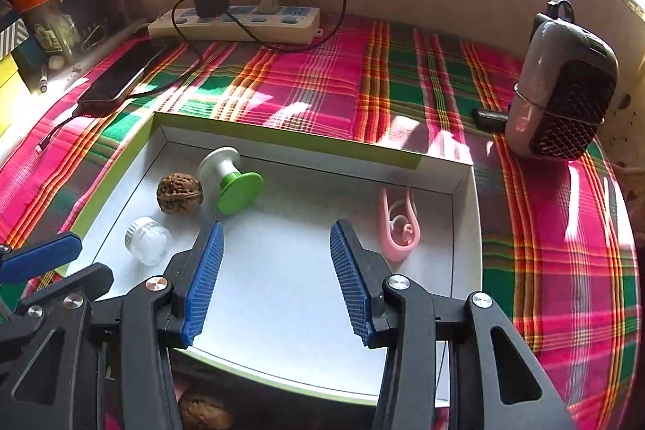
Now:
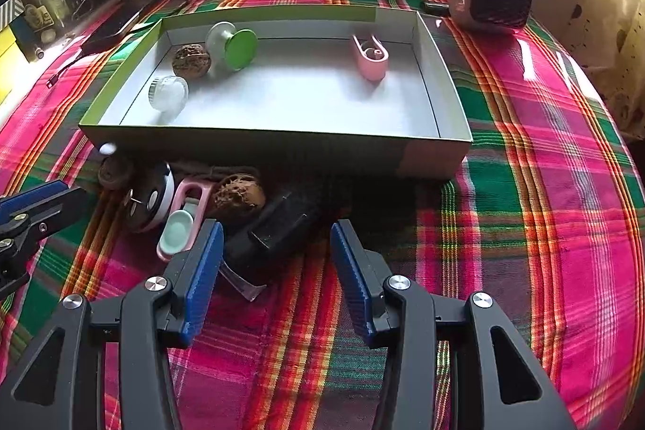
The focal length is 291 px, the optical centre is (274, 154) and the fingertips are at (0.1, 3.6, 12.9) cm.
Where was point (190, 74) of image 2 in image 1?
[176, 214]
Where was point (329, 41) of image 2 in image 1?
[353, 181]
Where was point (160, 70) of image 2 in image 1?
[147, 181]
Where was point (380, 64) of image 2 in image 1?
[406, 250]
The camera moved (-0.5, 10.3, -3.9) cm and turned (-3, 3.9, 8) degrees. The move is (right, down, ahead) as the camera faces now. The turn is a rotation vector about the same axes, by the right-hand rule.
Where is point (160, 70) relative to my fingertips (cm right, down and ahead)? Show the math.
In image 1: (147, 181)
Lens distortion: too large to triangulate
Estimated depth ≈ 24.8 cm
Right of the camera ≈ -10.6 cm
Down from the camera ≈ -7.7 cm
From the fingertips = (right, down, depth) - fingertips = (-10.6, -7.7, 24.8) - (0.1, 3.6, 12.9) = (-10.7, -11.3, 11.9) cm
Would closing now pinch that exact spot? no
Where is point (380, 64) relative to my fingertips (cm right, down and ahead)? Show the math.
In image 1: (406, 250)
Lens distortion: too large to triangulate
Estimated depth ≈ 19.5 cm
Right of the camera ≈ 7.7 cm
Down from the camera ≈ -6.5 cm
From the fingertips = (right, down, depth) - fingertips = (7.7, -6.5, 19.5) - (0.1, 3.6, 12.9) = (7.6, -10.1, 6.6) cm
Would closing now pinch that exact spot? no
